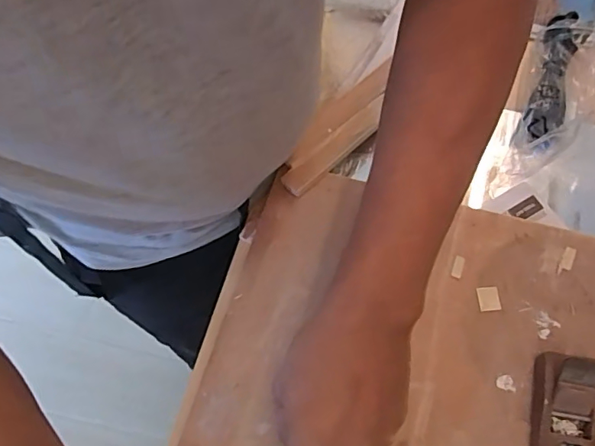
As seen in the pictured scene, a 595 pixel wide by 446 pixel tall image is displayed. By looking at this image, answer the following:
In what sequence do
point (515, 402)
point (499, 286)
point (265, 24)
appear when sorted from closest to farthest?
point (265, 24), point (515, 402), point (499, 286)

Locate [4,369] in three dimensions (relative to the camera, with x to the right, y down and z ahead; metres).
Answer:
(-0.176, 0.090, 0.315)

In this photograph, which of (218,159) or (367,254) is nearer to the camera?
(367,254)

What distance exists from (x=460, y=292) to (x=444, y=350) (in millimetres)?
56

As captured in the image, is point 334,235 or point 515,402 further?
point 334,235

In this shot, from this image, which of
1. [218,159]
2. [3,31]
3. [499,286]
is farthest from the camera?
[499,286]

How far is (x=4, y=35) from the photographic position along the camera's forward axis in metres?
0.207

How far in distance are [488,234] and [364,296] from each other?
0.229m

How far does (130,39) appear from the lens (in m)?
0.238

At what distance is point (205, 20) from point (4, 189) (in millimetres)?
201

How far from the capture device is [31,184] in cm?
33.5

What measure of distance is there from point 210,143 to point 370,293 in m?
0.133

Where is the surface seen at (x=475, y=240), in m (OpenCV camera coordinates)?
(0.169, 0.017, 0.460)

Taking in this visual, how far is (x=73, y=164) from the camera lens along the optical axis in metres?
0.284

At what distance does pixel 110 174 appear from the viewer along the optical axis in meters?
0.303

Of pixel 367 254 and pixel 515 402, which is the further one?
pixel 515 402

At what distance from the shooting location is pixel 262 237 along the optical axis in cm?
49.4

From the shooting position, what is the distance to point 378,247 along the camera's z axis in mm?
291

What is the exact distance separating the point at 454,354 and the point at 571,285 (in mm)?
127

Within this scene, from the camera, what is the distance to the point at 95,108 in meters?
0.254

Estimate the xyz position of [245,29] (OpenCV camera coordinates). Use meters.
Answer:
(-0.024, -0.095, 0.265)

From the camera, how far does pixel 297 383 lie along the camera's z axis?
0.288m
